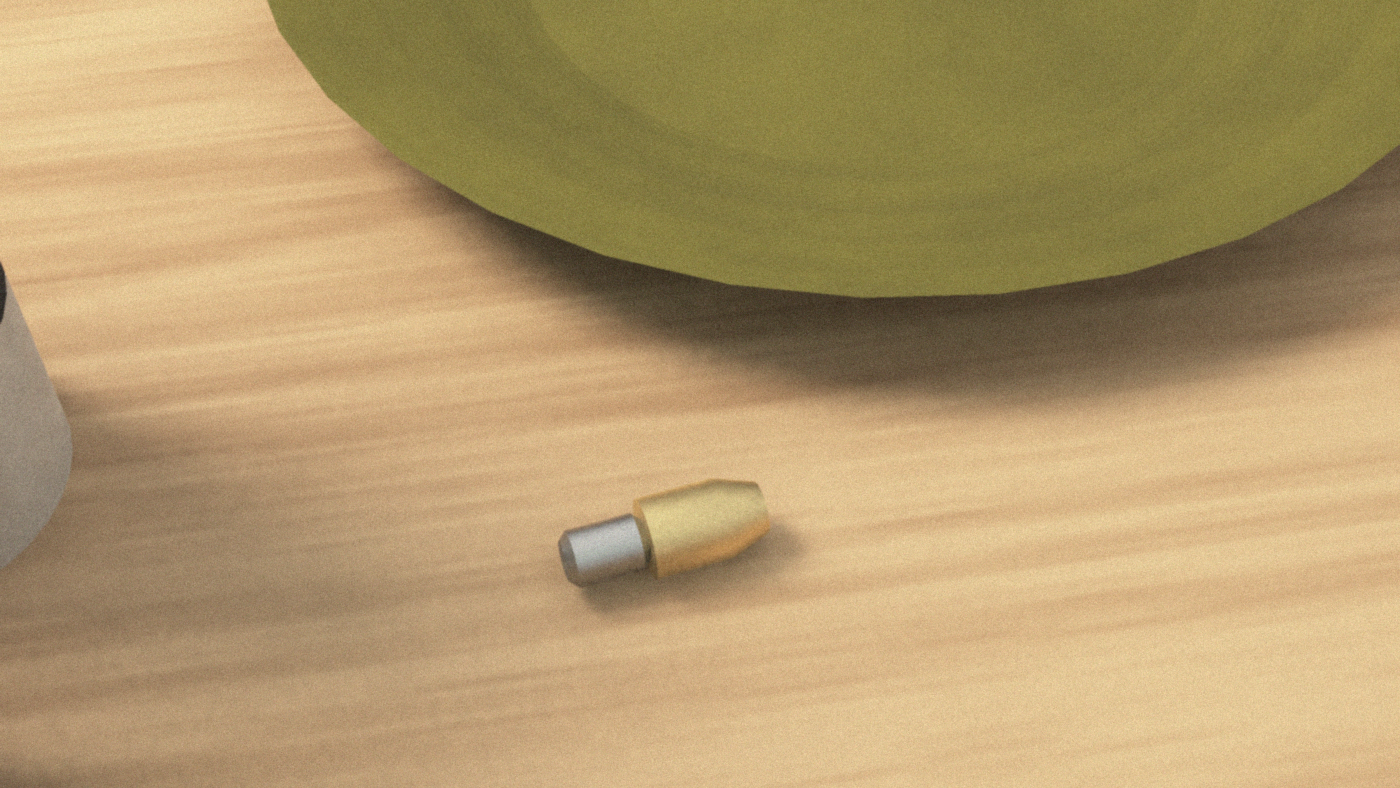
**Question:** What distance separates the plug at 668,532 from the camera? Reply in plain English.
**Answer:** The camera is 0.301 metres from the plug at 668,532.

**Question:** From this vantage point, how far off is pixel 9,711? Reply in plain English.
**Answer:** 0.295 metres, roughly.

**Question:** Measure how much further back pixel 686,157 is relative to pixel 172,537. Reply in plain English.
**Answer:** Looks like 0.051 metres.

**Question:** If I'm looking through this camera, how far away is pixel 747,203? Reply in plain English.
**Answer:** It's 0.353 metres away.

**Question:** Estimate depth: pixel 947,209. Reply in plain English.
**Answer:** It's roughly 0.353 metres from the lens.

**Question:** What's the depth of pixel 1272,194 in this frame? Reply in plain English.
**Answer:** Approximately 0.335 metres.

